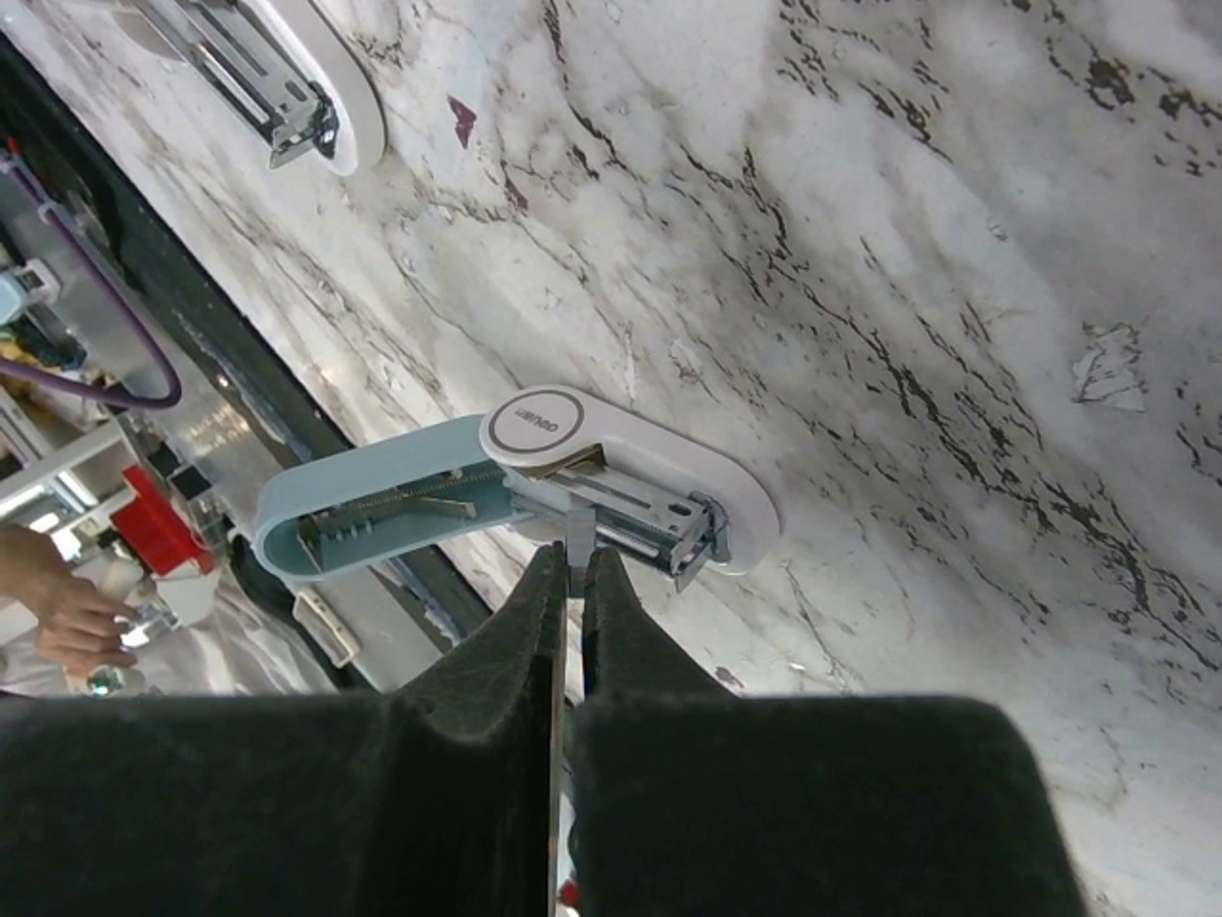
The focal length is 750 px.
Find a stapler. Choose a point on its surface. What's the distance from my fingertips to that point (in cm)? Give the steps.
Where the fingertips would meet: at (587, 562), depth ≈ 14.9 cm
Stapler: at (558, 457), depth ≈ 15.5 cm
Forward = object depth − fingertip depth = 15.5 − 14.9 = 0.6 cm
Right of the fingertips ≈ -0.6 cm
Down from the fingertips ≈ -2.1 cm
Distance = √(forward² + right² + down²) = √(0.6² + (-0.6)² + (-2.1)²) = 2.3 cm
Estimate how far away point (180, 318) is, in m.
0.40
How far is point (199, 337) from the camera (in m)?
0.39
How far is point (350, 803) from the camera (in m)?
0.03
